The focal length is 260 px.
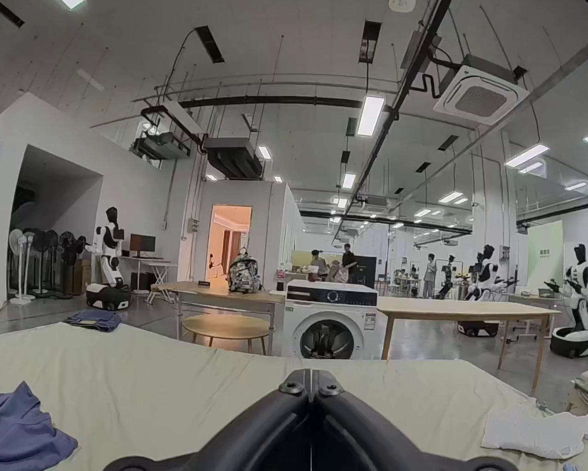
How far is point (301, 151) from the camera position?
8.983 meters

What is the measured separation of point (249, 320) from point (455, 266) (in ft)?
20.648

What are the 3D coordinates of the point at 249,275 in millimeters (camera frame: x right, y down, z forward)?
(-325, 291, 1862)

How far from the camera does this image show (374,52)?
14.348 feet

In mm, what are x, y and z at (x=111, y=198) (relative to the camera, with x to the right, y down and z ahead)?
(-3869, -859, 4606)

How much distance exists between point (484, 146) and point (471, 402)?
7682mm

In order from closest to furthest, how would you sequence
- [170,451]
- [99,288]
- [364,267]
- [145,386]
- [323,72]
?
[170,451] < [145,386] < [99,288] < [323,72] < [364,267]

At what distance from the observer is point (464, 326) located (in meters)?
3.521

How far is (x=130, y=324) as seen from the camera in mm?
2804

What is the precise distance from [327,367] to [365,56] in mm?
5758

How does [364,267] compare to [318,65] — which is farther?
[364,267]

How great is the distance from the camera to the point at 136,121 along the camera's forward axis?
5.842 m

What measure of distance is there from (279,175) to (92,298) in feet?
25.127

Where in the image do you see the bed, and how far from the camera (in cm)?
[165, 387], 63.6 cm

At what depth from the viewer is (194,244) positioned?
6.750 meters

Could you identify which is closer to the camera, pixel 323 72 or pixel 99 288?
pixel 99 288

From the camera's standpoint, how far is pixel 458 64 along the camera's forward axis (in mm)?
2259

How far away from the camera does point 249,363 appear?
932 mm
